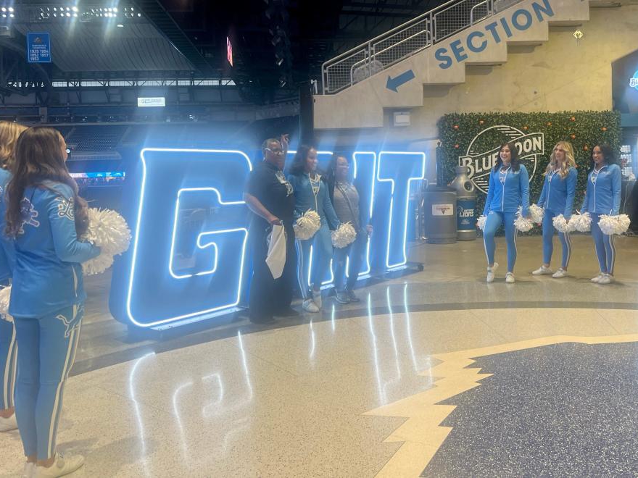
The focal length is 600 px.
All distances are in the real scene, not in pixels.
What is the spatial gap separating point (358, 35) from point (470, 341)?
16.6 m

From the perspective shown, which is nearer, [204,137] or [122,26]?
[122,26]

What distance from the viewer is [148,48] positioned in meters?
22.5

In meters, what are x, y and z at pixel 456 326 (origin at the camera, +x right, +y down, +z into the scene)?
(1.19, 0.76, 5.23)

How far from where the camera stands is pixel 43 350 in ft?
8.19

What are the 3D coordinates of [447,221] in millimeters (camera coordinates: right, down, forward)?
(2480, -329, 11674)

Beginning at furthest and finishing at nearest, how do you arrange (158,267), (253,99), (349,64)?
(253,99)
(349,64)
(158,267)

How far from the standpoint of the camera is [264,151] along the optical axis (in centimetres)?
539

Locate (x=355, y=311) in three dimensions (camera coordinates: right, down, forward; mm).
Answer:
(363, 716, 5988)

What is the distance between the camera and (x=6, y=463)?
114 inches

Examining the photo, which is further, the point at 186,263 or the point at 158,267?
the point at 186,263

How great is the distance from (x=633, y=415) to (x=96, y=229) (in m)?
2.89

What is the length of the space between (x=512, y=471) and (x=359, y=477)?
2.21 feet

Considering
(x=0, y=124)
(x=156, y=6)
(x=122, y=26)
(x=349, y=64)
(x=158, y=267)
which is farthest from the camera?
(x=122, y=26)

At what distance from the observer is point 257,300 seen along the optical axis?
547 centimetres

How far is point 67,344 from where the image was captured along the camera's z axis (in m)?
2.56

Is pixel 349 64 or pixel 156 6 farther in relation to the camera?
pixel 349 64

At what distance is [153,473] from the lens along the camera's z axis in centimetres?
272

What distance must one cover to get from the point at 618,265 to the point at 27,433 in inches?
308

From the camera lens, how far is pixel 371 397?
142 inches

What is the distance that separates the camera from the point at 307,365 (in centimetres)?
426

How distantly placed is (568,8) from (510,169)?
686 cm

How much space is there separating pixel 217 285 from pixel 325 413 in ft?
8.70
